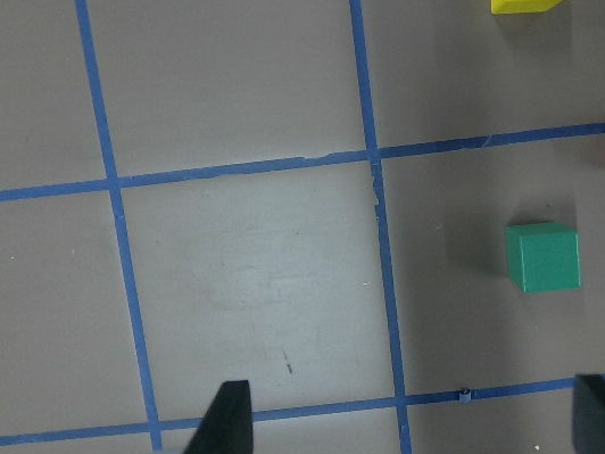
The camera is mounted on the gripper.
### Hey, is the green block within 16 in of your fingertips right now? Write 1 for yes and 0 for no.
1

